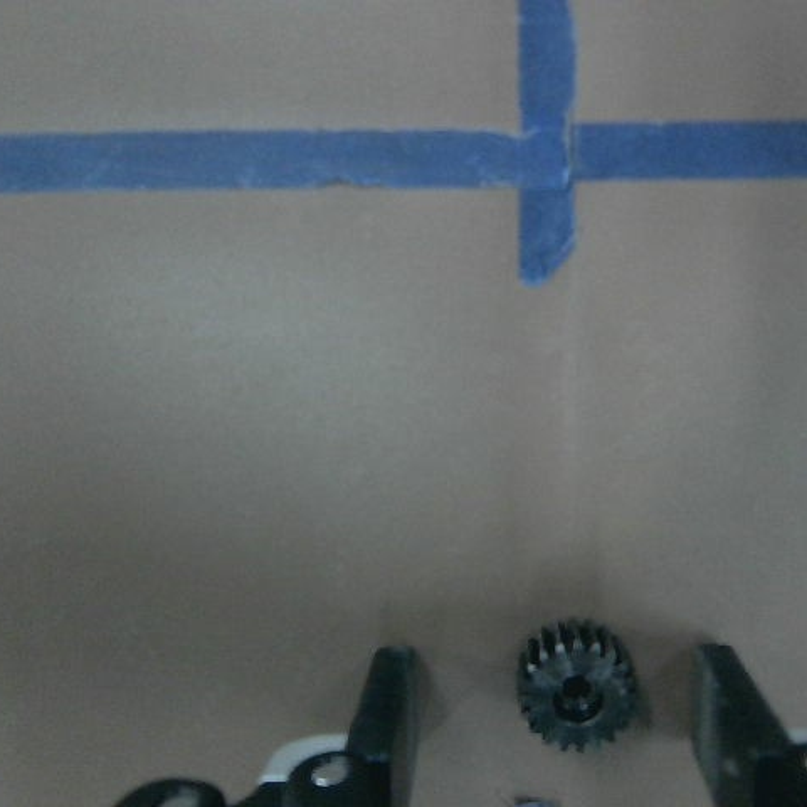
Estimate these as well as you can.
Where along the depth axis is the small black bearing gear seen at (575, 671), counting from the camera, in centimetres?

14.3 cm

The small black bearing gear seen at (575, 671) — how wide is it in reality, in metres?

0.021 m

